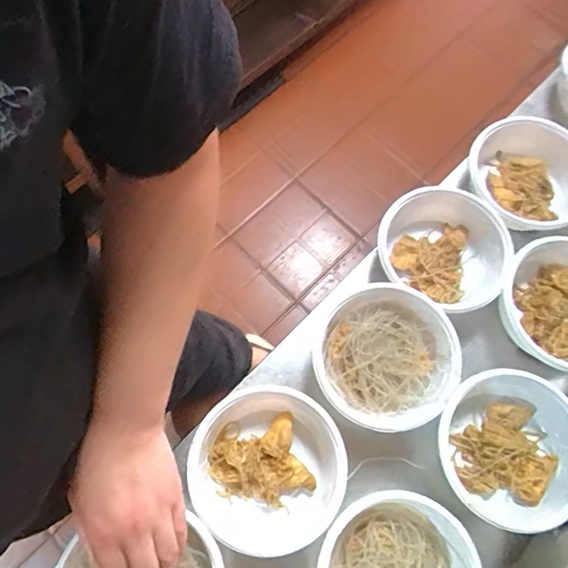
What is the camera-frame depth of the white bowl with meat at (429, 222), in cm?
64.9
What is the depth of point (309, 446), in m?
0.516
